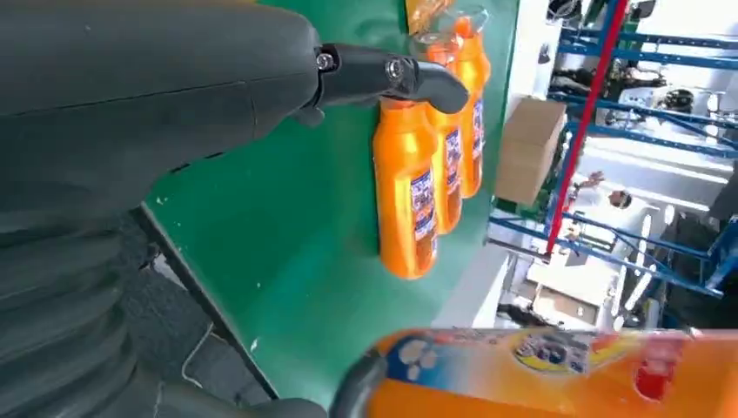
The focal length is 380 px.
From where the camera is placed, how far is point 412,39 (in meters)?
0.45

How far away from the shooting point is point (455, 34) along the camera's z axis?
45.9 centimetres

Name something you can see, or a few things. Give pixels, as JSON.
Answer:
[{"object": "green tabletop", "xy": [288, 217]}, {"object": "colourful label", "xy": [557, 371]}, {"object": "brown cardboard box", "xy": [526, 147]}]

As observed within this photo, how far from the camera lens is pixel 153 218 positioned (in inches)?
9.28

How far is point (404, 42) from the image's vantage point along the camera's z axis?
17.35 inches

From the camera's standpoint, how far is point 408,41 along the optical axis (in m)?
0.45
